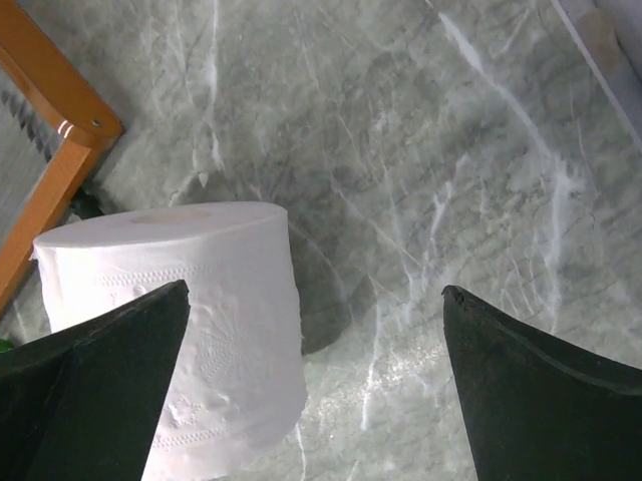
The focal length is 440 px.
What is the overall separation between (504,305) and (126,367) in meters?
0.18

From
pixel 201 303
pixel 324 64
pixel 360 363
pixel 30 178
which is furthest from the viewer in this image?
pixel 30 178

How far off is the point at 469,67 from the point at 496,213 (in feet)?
0.23

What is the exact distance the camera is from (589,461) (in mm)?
64

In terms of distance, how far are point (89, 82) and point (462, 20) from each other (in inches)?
8.87

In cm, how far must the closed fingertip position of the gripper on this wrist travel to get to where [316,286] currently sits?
10.1

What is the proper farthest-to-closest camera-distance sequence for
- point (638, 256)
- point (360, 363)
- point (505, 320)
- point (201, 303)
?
point (360, 363) → point (638, 256) → point (201, 303) → point (505, 320)

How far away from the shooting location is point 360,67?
8.51 inches

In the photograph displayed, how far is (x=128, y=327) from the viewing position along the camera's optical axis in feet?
0.36

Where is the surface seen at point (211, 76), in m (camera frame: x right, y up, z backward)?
(-0.062, 0.092, -0.245)

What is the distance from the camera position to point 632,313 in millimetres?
197

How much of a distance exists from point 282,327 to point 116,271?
2.80 inches

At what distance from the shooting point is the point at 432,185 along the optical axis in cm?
21.6

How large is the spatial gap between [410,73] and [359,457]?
0.22 meters

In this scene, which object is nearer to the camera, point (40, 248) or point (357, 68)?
point (40, 248)

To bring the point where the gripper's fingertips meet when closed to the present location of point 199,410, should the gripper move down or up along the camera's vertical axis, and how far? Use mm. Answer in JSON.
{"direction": "down", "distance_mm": 48}

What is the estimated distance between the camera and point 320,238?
0.24 metres

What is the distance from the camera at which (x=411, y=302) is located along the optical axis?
0.23 meters

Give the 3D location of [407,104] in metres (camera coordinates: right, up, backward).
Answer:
(0.043, 0.067, -0.212)

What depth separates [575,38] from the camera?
18.3 centimetres

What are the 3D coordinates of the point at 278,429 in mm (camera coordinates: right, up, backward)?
(-19, -85, -197)

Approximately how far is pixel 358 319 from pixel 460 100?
4.98 inches

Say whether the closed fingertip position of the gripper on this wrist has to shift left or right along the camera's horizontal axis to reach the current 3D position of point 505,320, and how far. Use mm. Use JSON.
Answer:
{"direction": "right", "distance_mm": 48}

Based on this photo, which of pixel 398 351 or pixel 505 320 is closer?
pixel 505 320

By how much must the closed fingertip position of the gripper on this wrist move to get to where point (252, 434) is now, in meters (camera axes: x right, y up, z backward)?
(-0.026, -0.064, -0.035)

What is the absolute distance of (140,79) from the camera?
26.2 cm

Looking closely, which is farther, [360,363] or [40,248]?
[360,363]
